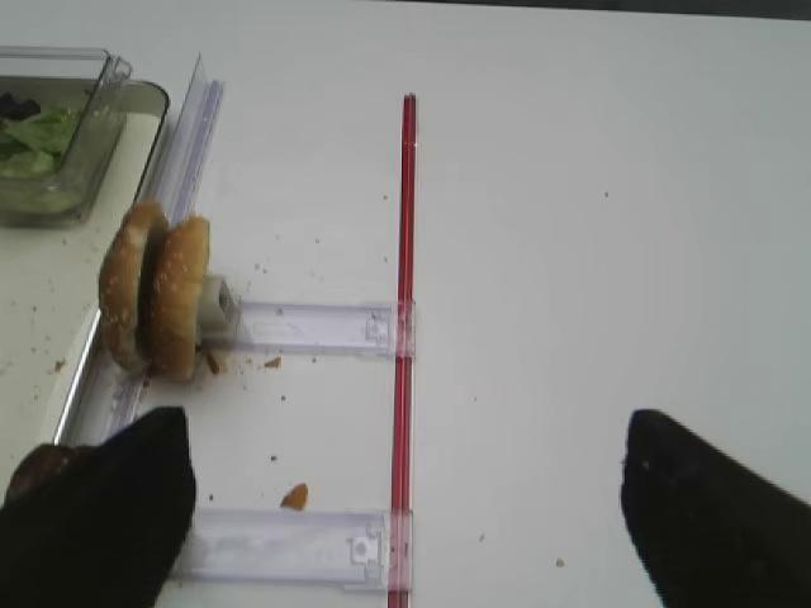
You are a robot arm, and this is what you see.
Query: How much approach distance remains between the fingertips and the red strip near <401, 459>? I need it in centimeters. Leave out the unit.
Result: 19.7
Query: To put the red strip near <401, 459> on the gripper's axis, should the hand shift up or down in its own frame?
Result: down
